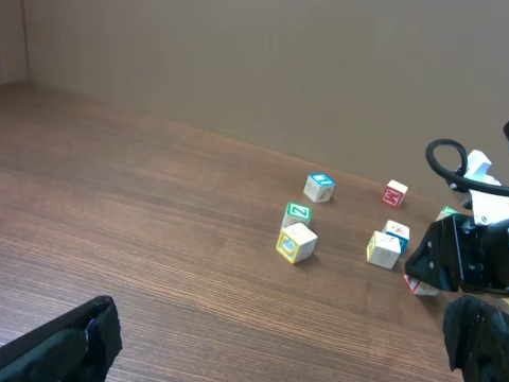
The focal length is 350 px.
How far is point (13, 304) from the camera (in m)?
0.26
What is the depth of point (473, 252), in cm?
30.6
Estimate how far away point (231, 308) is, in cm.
30.5
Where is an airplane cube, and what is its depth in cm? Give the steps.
Position in the image: (295, 244)
Edge pixels: (281, 229), (310, 254)
Size in pixels = sqrt((310 - 281)^2 + (254 - 229)^2) = 38 px
True size: about 4.2 cm
Depth = focal length * true size / size in pixels = 350 * 4.2 / 38 = 38.7 cm
